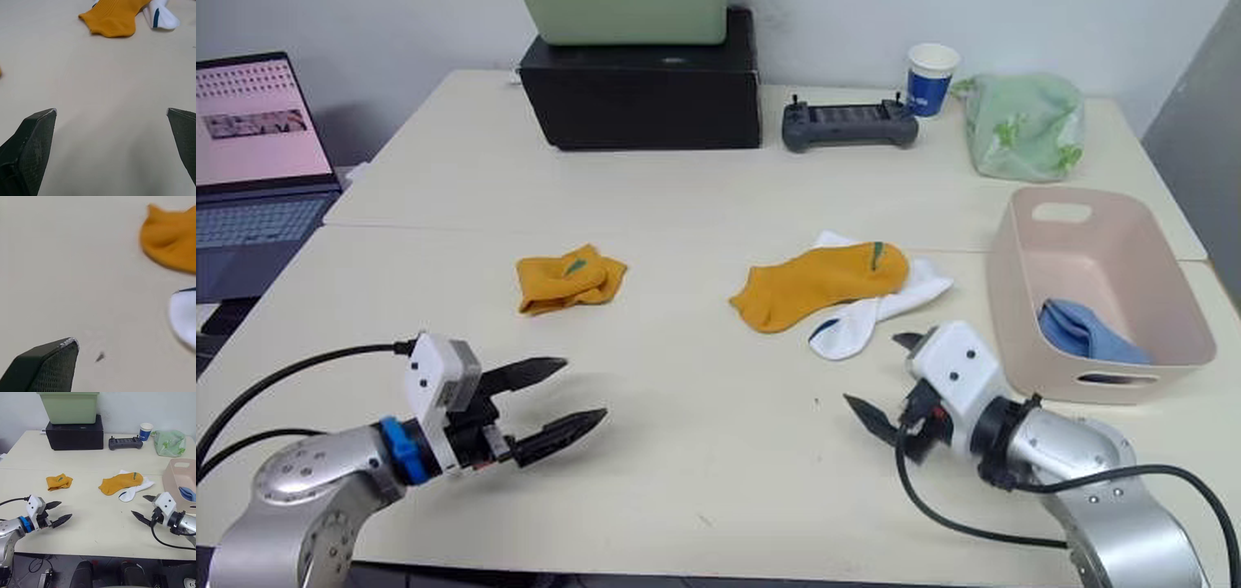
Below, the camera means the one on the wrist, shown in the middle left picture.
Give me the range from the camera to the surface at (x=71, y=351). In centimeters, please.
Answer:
Roughly 10.0 cm.
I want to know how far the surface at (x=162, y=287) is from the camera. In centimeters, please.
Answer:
The depth is 22.3 cm.
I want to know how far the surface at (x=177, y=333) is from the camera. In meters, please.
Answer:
Looks like 0.194 m.
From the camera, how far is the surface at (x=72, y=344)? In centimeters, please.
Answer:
I'd say 10.1 cm.
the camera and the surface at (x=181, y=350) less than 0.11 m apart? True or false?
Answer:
False
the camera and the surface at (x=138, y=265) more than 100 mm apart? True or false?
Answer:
True
